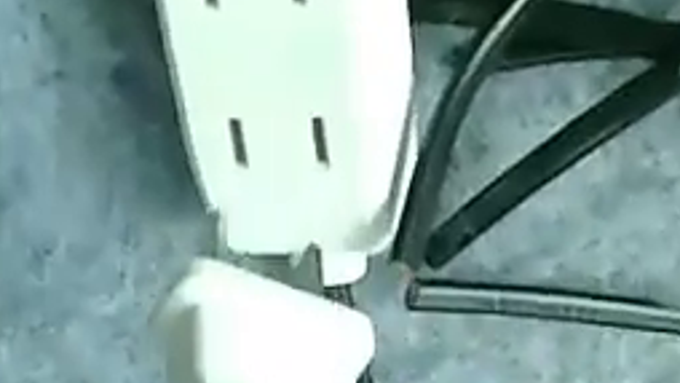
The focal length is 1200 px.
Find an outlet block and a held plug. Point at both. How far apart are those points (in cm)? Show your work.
Outlet block: pixel (285, 52), depth ≈ 15.5 cm
Held plug: pixel (261, 368), depth ≈ 13.7 cm
Difference in the image plane ≈ 4.0 cm
Depth difference = 15.5 - 13.7 = 1.8 cm
Distance = √(difference in the image plane² + depth difference²) = √(4.0² + 1.8²) = 4.4 cm
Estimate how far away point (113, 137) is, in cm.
18.1
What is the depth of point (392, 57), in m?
0.162
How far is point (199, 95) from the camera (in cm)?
16.1
